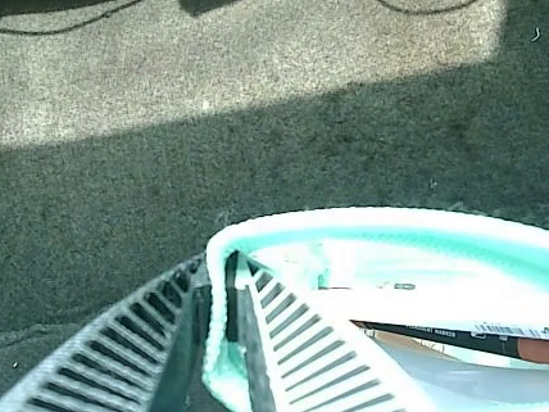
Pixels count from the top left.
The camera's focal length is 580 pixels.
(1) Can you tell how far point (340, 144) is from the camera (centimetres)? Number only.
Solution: 26.3
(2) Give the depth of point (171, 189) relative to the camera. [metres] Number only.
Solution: 0.264
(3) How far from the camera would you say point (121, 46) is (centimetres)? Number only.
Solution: 25.8
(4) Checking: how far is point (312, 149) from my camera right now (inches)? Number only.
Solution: 10.4
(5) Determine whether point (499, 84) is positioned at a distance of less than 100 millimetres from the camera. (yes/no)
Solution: no
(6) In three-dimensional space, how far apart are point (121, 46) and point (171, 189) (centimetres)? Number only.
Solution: 6.8
